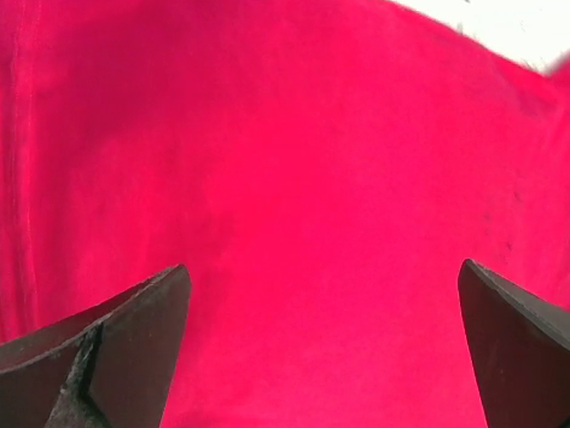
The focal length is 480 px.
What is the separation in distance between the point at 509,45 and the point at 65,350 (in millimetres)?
408

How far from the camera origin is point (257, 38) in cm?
29.6

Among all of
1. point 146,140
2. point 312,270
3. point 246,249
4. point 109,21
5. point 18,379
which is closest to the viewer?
point 18,379

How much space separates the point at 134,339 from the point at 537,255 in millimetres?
459

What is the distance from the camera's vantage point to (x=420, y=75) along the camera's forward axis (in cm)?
35.1

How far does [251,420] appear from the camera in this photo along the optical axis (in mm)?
375

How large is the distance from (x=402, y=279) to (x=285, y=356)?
4.60 inches

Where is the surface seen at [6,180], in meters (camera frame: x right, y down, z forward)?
(-0.149, -0.018, 0.266)

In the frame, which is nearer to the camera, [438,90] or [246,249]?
[246,249]

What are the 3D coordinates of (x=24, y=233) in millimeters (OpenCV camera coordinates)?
(-144, 11, 274)

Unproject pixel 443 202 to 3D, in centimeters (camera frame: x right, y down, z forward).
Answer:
(13.5, -1.0, 39.2)

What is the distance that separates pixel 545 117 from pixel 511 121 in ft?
0.15

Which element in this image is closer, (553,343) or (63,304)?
(553,343)

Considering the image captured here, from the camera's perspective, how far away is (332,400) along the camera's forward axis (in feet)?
1.33

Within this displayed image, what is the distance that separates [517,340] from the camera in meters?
0.10

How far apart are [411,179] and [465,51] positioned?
0.11m

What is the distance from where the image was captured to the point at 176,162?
0.30 metres

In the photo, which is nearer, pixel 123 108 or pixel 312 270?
pixel 123 108

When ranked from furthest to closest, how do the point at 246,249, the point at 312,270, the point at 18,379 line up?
the point at 312,270 → the point at 246,249 → the point at 18,379

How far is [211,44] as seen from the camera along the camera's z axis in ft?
0.94

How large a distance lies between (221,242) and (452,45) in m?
0.23

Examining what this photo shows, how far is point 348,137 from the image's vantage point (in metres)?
0.34

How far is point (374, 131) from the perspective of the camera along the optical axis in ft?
1.14
